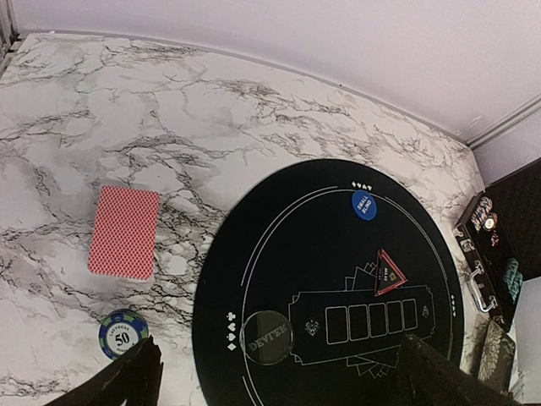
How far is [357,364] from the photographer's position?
31.8 centimetres

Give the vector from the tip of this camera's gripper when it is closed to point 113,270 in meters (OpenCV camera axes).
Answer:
(-0.153, 0.005, 0.142)

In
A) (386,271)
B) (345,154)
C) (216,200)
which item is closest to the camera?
(216,200)

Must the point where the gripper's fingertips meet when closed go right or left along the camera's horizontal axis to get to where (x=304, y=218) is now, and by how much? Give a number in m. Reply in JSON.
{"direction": "right", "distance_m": 0.036}

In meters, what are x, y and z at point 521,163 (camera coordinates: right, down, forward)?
(0.720, -0.132, 0.617)

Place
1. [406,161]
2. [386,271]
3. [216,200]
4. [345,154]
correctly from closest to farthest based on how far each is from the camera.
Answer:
[216,200]
[386,271]
[345,154]
[406,161]

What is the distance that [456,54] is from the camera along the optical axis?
1.470 feet

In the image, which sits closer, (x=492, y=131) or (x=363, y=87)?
(x=363, y=87)

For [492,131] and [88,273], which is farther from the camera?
[492,131]

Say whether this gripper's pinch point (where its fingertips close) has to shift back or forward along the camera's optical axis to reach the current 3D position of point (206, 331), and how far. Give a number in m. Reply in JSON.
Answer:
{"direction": "forward", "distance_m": 0.172}

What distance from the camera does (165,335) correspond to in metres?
0.249

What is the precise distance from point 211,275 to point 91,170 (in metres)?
0.179

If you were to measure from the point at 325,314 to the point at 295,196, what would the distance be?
0.154m

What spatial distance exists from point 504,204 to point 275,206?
0.613m

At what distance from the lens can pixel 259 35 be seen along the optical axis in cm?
41.8

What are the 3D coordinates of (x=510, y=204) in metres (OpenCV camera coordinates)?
(0.587, -0.011, 0.547)

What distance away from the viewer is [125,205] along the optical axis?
0.261 metres

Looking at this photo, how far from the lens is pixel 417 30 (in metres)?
0.406

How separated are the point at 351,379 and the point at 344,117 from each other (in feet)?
1.374

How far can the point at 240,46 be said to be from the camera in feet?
1.435

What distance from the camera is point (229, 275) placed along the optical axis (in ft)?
0.974

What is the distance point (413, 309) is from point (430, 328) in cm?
5.5

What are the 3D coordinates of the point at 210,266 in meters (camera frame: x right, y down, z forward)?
(-0.070, 0.060, 0.292)

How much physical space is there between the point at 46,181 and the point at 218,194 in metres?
0.205

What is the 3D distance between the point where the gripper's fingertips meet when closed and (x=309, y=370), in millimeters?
243

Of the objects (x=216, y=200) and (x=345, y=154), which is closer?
(x=216, y=200)

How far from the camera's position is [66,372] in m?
0.191
